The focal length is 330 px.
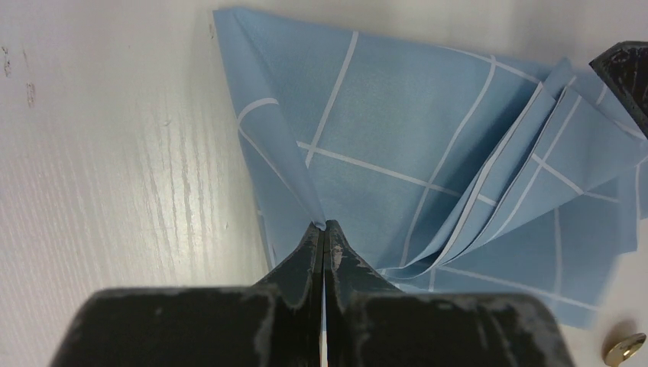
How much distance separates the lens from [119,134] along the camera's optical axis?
0.168 m

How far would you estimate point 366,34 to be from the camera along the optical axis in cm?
18.2

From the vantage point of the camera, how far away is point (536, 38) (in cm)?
21.0

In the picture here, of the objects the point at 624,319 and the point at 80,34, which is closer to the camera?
the point at 80,34

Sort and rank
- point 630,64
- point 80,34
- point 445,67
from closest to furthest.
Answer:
point 630,64
point 80,34
point 445,67

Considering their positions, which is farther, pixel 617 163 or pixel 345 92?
pixel 617 163

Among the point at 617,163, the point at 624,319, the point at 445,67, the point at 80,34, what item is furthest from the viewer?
the point at 624,319

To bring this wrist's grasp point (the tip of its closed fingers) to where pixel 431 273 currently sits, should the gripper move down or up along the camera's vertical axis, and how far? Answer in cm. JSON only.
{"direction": "down", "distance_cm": 4.2}

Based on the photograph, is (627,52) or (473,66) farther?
(473,66)

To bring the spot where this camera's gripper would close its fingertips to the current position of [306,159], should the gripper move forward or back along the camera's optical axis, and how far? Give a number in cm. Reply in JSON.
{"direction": "forward", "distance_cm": 4.2}

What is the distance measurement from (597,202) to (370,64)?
21.3 cm

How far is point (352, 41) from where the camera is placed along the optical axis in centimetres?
17.9

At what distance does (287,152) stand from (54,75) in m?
0.116

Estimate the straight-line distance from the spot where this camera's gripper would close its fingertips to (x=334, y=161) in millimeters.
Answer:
57

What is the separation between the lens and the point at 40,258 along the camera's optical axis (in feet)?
0.572

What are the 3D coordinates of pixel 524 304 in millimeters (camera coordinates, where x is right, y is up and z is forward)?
(19, -12, 32)

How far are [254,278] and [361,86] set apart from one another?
133mm

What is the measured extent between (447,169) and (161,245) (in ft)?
0.588

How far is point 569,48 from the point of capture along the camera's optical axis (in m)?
0.218

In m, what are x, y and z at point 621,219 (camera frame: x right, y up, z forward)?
(0.236, -0.028, 0.264)

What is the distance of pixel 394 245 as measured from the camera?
218 millimetres

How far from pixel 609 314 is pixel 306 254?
0.340 meters

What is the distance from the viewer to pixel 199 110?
6.87 inches

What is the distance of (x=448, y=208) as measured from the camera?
21.9 centimetres

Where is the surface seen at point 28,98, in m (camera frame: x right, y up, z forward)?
(-0.143, 0.041, 0.155)

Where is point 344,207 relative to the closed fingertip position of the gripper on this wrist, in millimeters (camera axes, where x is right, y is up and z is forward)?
(11, 4, 55)

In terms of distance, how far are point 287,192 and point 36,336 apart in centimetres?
16.3
